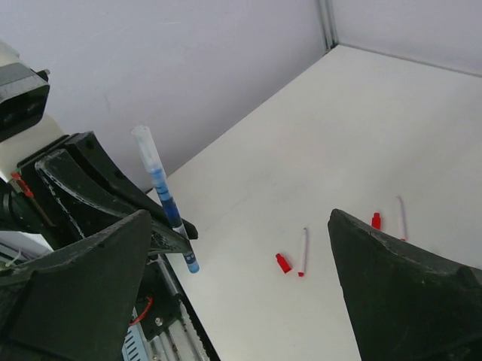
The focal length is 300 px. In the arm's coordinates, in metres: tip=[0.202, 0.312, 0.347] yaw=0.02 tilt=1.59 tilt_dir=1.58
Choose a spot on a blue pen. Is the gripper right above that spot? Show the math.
Blue pen: at (147, 150)
Going straight down, the gripper lands at: (338, 344)
Gap right in the image ≈ -0.061 m
Gap up in the image ≈ 0.057 m
Image right, in the arm's axes = (cos(yaw), sin(yaw)) = (cos(0.02), sin(0.02)) = (1.000, 0.020)
Image up, in the arm's axes = (-sin(yaw), cos(yaw)) = (-0.020, 1.000)
Move = gap right * image right + gap up * image up = -0.061 * (1.000, 0.020) + 0.057 * (-0.020, 1.000) = (-0.062, 0.056) m
New position = tip + move = (0.202, 0.312) + (-0.062, 0.056) = (0.140, 0.368) m
Length of the move = sqrt((-0.062)^2 + 0.056^2) = 0.084 m
Lined up (within 0.02 m)? 0.084 >= 0.02, so no
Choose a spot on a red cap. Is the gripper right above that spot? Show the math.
Red cap: at (282, 261)
Going straight down, the gripper lands at: (338, 344)
Gap right in the image ≈ -0.063 m
Gap up in the image ≈ 0.127 m
Image right, in the arm's axes = (cos(yaw), sin(yaw)) = (cos(0.02), sin(0.02)) = (1.000, 0.020)
Image up, in the arm's axes = (-sin(yaw), cos(yaw)) = (-0.020, 1.000)
Move = gap right * image right + gap up * image up = -0.063 * (1.000, 0.020) + 0.127 * (-0.020, 1.000) = (-0.066, 0.126) m
New position = tip + move = (0.202, 0.312) + (-0.066, 0.126) = (0.136, 0.438) m
Length of the move = sqrt((-0.066)^2 + 0.126^2) = 0.142 m
Lined up (within 0.02 m)? 0.142 >= 0.02, so no
